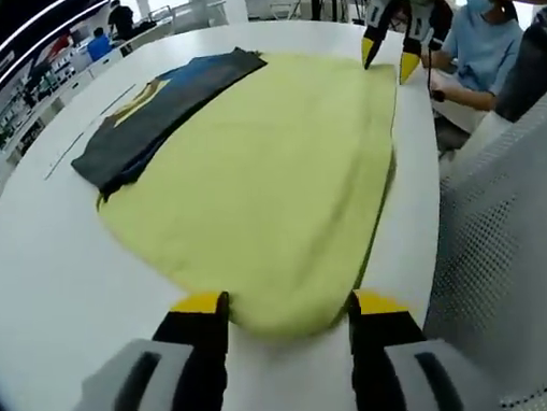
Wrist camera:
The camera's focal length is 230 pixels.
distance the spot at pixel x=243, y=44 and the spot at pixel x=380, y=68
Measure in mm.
304 mm
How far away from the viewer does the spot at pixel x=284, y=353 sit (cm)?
10.7 cm
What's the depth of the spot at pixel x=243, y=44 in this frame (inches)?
15.9 in
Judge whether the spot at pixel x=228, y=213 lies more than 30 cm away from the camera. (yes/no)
no
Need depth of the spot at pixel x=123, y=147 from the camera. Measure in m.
0.235 m
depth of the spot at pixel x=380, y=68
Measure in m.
0.270 m
